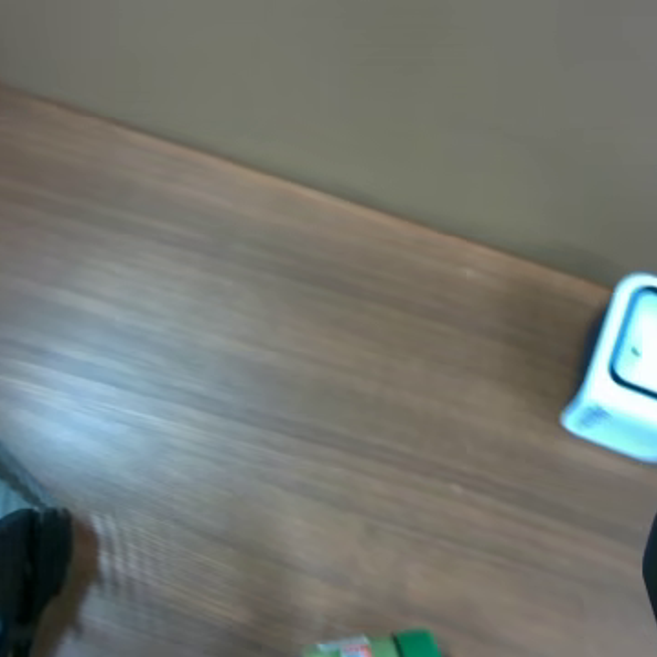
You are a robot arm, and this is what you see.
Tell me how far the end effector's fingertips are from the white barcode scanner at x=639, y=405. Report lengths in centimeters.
41.2 centimeters
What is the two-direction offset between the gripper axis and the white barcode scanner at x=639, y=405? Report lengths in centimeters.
21.7 centimeters right and 17.4 centimeters down
